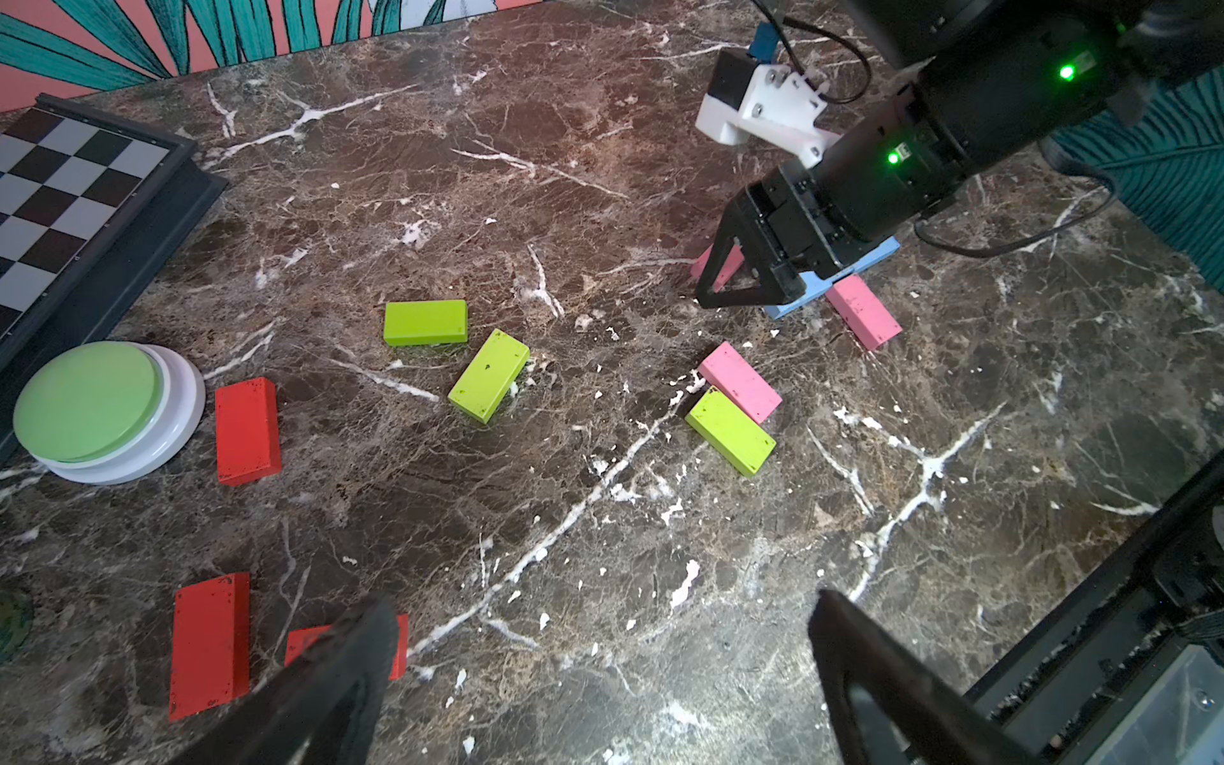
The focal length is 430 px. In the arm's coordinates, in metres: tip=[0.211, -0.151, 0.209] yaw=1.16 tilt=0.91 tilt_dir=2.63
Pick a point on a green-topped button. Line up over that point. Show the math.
Green-topped button: pixel (108, 394)
Spot straight below the gripper: (563, 595)
Offset right in the image ≈ -0.280 m
Offset up in the image ≈ 0.104 m
Image right, in the arm's axes = (cos(yaw), sin(yaw)) = (cos(1.16), sin(1.16)) = (0.399, 0.917)
Image up, in the arm's axes = (-sin(yaw), cos(yaw)) = (-0.917, 0.399)
Move = offset right × image right + offset up × image up = -0.280 × (0.399, 0.917) + 0.104 × (-0.917, 0.399) = (-0.207, -0.215) m
New position = tip + move = (0.211, -0.151) + (-0.207, -0.215) = (0.004, -0.366) m
Length of the move = √((-0.207)² + (-0.215)²) = 0.298 m
Lined up already (within 0.02 m)? 0.298 ≥ 0.02, so no
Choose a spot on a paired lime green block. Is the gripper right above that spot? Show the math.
Paired lime green block: pixel (427, 322)
Spot straight below the gripper: (563, 595)
Offset right in the image ≈ -0.109 m
Offset up in the image ≈ 0.172 m
Image right, in the arm's axes = (cos(yaw), sin(yaw)) = (cos(1.16), sin(1.16)) = (0.399, 0.917)
Image up, in the arm's axes = (-sin(yaw), cos(yaw)) = (-0.917, 0.399)
Move = offset right × image right + offset up × image up = -0.109 × (0.399, 0.917) + 0.172 × (-0.917, 0.399) = (-0.201, -0.031) m
New position = tip + move = (0.211, -0.151) + (-0.201, -0.031) = (0.010, -0.182) m
Length of the move = √((-0.201)² + (-0.031)²) = 0.203 m
Lined up (within 0.02 m)? 0.203 ≥ 0.02, so no
